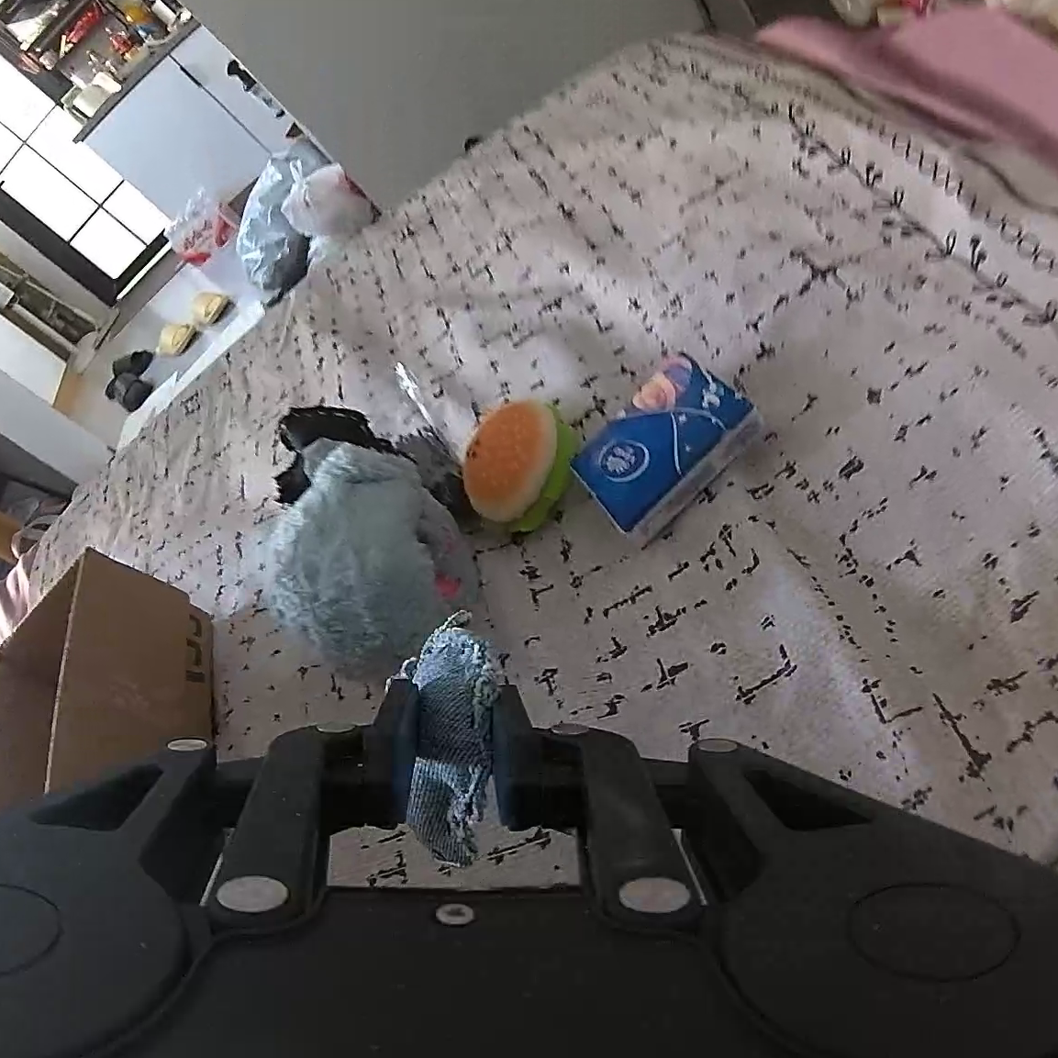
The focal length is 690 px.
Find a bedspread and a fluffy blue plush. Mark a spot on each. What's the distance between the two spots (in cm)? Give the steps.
Bedspread: pixel (918, 600), depth ≈ 18.2 cm
Fluffy blue plush: pixel (372, 562), depth ≈ 24.3 cm
Gap across the image ≈ 17.7 cm
Depth gap = 24.3 - 18.2 = 6.1 cm
Distance = sqrt(gap across the image^2 + depth gap^2) = sqrt(17.7^2 + 6.1^2) = 18.7 cm
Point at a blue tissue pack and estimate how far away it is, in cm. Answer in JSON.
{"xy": [652, 460], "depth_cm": 24.5}
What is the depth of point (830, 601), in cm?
19.6
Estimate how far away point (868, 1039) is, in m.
0.03
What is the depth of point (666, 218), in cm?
33.0
